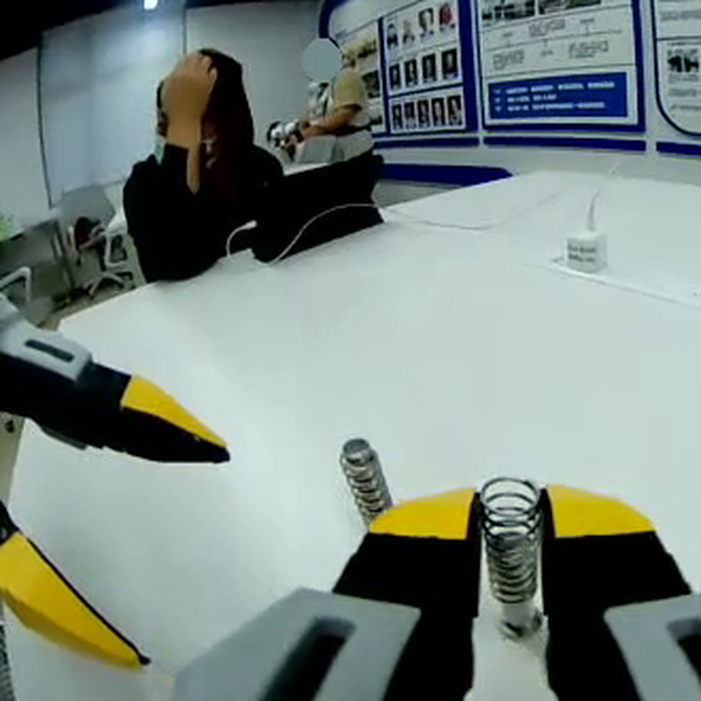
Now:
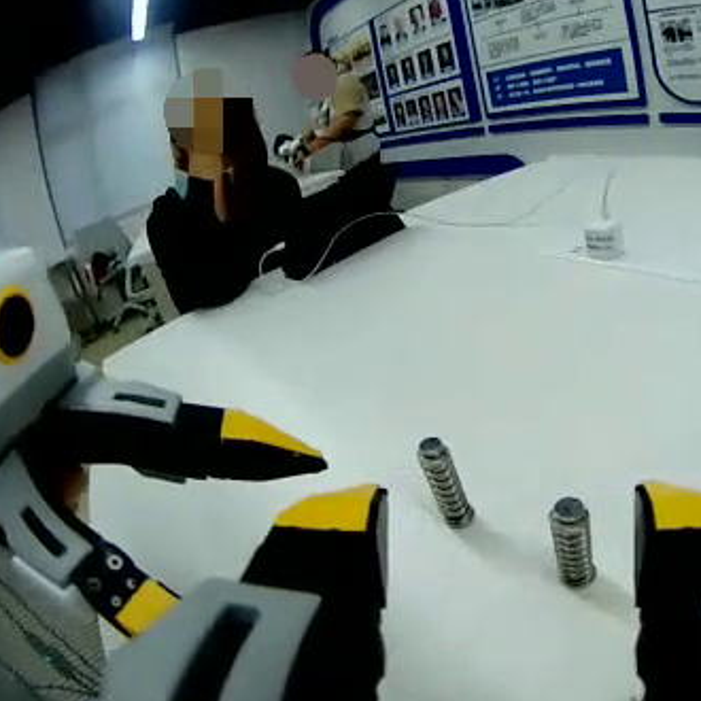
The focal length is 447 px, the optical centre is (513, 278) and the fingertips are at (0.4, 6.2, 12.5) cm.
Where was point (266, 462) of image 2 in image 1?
[164, 441]
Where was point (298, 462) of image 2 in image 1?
[198, 447]
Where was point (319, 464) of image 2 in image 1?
[220, 453]
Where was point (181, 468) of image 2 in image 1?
[80, 432]
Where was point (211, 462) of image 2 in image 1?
[109, 430]
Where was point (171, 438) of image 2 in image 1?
[71, 396]
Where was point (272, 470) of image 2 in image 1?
[171, 451]
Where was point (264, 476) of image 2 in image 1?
[162, 457]
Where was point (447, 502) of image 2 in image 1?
[369, 509]
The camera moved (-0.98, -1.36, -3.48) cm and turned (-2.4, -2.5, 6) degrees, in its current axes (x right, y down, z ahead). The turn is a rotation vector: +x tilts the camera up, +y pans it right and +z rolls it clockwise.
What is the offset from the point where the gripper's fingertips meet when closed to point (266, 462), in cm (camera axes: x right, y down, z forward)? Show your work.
In image 1: (164, 441)
Lens distortion: too large to triangulate
Estimated depth ≈ 15.3 cm
Right of the camera ≈ -10.2 cm
Down from the camera ≈ 7.6 cm
Offset = (right, down, depth) - fingertips = (-10.2, 7.6, 15.3) - (0.4, 6.2, 12.5) = (-10.6, 1.4, 2.8) cm
Between the fingers? no
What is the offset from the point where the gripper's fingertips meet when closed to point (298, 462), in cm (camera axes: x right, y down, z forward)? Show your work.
In image 1: (198, 447)
Lens distortion: too large to triangulate
Estimated depth ≈ 15.9 cm
Right of the camera ≈ -8.9 cm
Down from the camera ≈ 7.6 cm
Offset = (right, down, depth) - fingertips = (-8.9, 7.6, 15.9) - (0.4, 6.2, 12.5) = (-9.3, 1.4, 3.4) cm
Between the fingers? no
